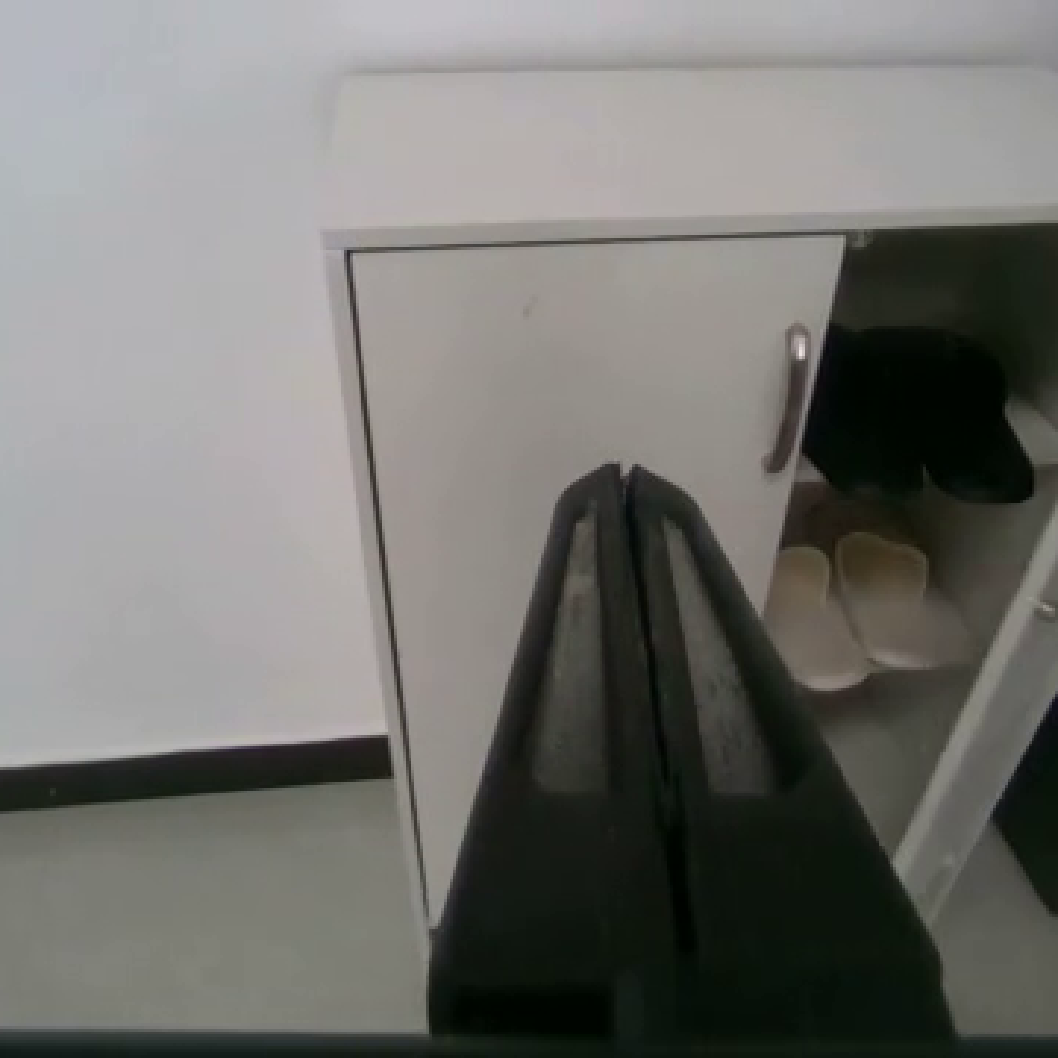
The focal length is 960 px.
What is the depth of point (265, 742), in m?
1.108
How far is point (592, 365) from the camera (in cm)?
55.2
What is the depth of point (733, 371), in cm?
56.9
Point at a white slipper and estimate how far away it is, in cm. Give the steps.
Location: (906, 621)
Edges: (864, 533), (928, 669)
Size in pixels = sqrt((928 - 864)**2 + (669 - 533)**2) = 150 px
Real size ~ 14.1 cm
Distance = focal length * real size / size in pixels = 960 * 14.1 / 150 = 90.2 cm
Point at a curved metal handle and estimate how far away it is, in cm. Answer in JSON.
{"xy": [794, 336], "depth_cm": 55.7}
